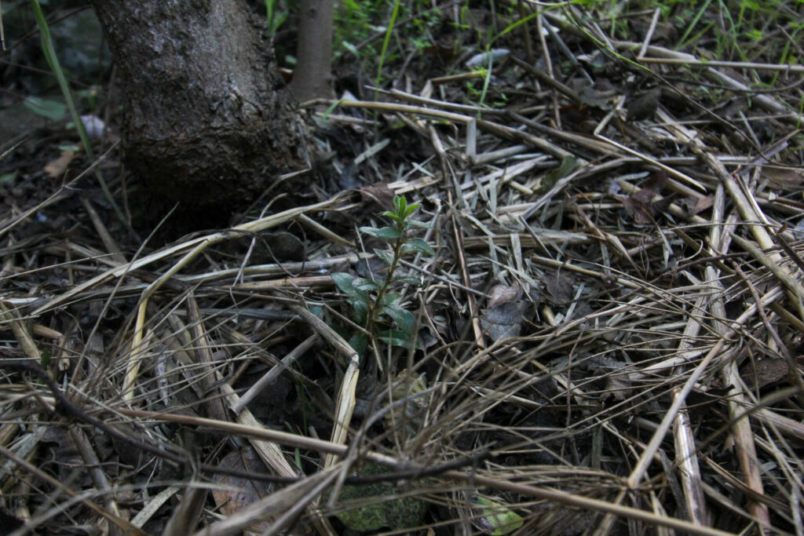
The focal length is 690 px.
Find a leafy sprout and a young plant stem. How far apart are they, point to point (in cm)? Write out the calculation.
Leafy sprout: pixel (381, 291), depth ≈ 54.2 cm
Young plant stem: pixel (388, 275), depth ≈ 53.4 cm
Difference across the image ≈ 1.3 cm
Depth difference = 54.2 − 53.4 = 0.8 cm
Distance = √(difference across the image² + depth difference²) = √(1.3² + 0.8²) = 1.5 cm
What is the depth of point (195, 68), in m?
0.633
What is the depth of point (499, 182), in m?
0.705
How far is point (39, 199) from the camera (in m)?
0.737
